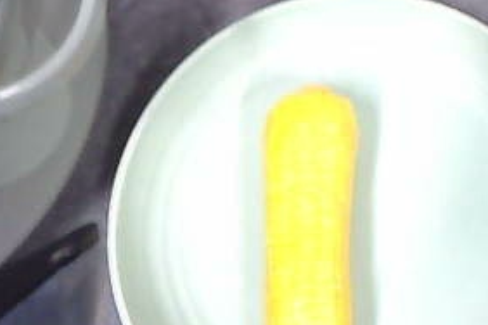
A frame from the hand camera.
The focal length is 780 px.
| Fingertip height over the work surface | 21 centimetres |
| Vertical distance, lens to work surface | 34 centimetres |
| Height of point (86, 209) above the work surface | 0 centimetres |
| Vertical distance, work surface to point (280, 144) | 4 centimetres |
